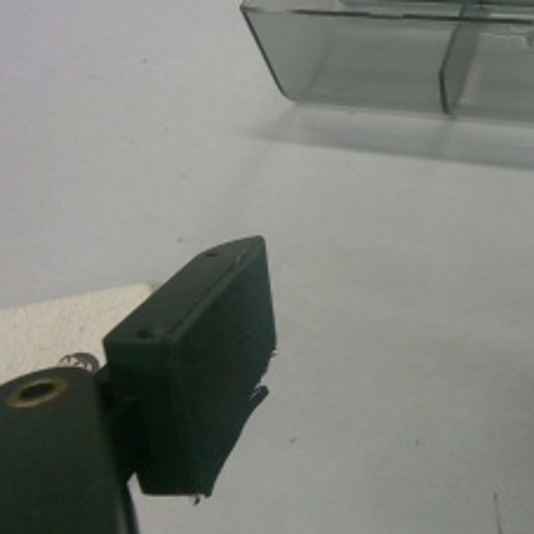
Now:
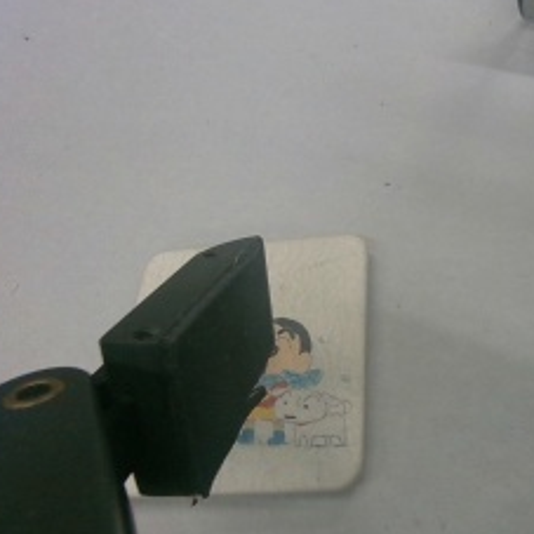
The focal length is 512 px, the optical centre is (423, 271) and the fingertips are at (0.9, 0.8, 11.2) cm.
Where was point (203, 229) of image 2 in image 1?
[30, 290]
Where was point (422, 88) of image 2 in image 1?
[215, 160]
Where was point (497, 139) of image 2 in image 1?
[268, 196]
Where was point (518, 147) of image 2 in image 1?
[283, 201]
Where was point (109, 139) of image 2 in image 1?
out of view
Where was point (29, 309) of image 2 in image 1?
out of view
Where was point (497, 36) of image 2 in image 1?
[278, 114]
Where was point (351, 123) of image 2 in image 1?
[156, 193]
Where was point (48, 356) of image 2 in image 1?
out of view
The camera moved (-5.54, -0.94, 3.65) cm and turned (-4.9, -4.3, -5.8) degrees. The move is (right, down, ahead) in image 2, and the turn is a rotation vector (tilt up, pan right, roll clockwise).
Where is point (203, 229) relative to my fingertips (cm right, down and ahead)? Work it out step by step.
Match in image 1: (30, 290)
Lens distortion: small
With the camera's turn undone = (30, 290) rotated by (4.9, 4.3, 5.8) degrees = (89, 210)
Shift in x = 89 - 203 = -114 px
Pixels from centre = 89 - 423 = -334 px
Depth = (focal length * move right - pixels from centre * move ahead) / shift = (512 * (-5.54) - (-334) * 3.65) / (-114) = (-2836.48 - (-1219.1)) / (-114) = -1617.38 / (-114) = 14.2 cm
Right of the camera = (x - centre x) * depth / focal length = (203 - 423) * 14.2 / 512 = -6.1 cm
Down from the camera = (y - centre y) * depth / focal length = (229 - 271) * 14.2 / 512 = -1.2 cm
Offset = (right, down, depth) - fingertips = (-6.1, -1.2, 14.2) - (0.9, 0.8, 11.2) = (-7.0, -2.0, 3.0) cm
Is that point where the fingertips would close? no
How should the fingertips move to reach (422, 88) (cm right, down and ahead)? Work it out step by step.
Match in image 1: (215, 160)
Lens distortion: small
With the camera's turn undone = (215, 160) rotated by (4.9, 4.3, 5.8) degrees = (268, 98)
Shift in x = 268 - 422 = -154 px
Pixels from centre = 268 - 423 = -155 px
Depth = (focal length * move right - pixels from centre * move ahead) / shift = (512 * (-5.54) - (-155) * 3.65) / (-154) = (-2836.48 - (-565.75)) / (-154) = -2270.73 / (-154) = 14.7 cm
Right of the camera = (x - centre x) * depth / focal length = (422 - 423) * 14.7 / 512 = 0.0 cm
Down from the camera = (y - centre y) * depth / focal length = (88 - 271) * 14.7 / 512 = -5.3 cm
Offset = (right, down, depth) - fingertips = (0.0, -5.3, 14.7) - (0.9, 0.8, 11.2) = (-0.9, -6.1, 3.5) cm
Is that point where the fingertips would close? no
